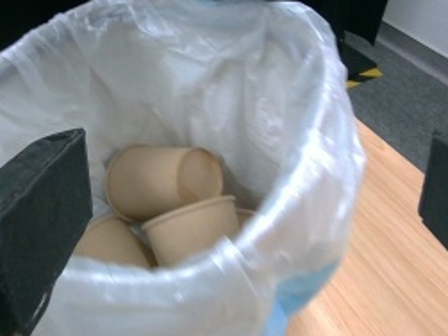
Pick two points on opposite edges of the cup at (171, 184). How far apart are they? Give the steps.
True span ≈ 9.8 cm
Opposite edges: (106, 184), (222, 184)
Span in pixels = 222 - 106 = 116 px
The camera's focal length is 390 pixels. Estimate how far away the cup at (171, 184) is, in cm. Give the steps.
Depth = focal length × true span / span in pixels = 390 × 9.8 / 116 = 32.9 cm
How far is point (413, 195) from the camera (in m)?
0.43
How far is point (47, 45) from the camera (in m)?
0.25
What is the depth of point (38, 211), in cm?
7.1
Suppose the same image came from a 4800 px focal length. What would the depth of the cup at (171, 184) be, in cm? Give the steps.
Depth = focal length × true span / span in pixels = 4800 × 9.8 / 116 = 405.5 cm
